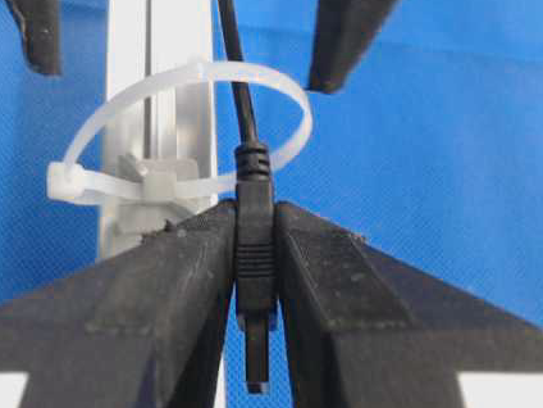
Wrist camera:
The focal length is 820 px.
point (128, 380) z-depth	6.8 cm
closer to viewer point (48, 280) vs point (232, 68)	point (232, 68)
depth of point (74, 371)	6.9 cm
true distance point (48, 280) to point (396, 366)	15.9 cm
